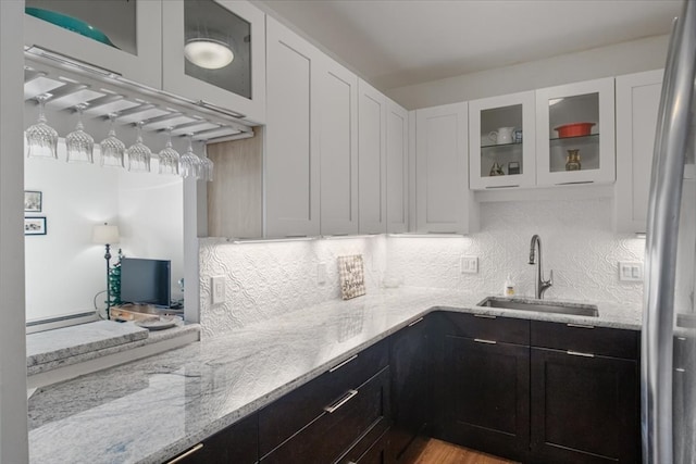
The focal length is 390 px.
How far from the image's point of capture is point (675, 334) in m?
0.46

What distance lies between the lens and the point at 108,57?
1.04 m

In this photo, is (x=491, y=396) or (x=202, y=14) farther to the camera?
(x=491, y=396)

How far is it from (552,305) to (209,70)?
2.47 metres

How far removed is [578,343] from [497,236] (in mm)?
971

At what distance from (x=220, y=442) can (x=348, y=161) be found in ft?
5.05

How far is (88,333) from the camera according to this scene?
1417 millimetres

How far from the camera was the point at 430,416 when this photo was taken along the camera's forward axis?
8.08 feet

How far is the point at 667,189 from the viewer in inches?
18.6

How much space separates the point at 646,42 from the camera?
247cm

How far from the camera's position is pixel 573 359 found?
2.13 meters

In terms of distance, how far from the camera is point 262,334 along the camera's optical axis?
1.84 meters

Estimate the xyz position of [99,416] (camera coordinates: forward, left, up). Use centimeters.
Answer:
(103, 65, -48)

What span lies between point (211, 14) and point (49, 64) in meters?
0.60

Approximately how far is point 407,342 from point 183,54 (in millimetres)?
1696

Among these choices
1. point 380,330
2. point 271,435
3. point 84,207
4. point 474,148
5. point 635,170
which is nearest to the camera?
point 271,435

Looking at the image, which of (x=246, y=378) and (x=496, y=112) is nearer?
(x=246, y=378)

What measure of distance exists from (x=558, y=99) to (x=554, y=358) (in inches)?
61.5

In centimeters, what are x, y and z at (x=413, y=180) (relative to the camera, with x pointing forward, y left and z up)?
(292, -49, 38)

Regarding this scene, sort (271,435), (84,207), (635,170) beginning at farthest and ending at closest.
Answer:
(84,207)
(635,170)
(271,435)

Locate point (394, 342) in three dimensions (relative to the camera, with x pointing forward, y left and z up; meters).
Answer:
(2.01, -0.24, -0.57)

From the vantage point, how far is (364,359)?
174 cm

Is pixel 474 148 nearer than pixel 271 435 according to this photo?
No
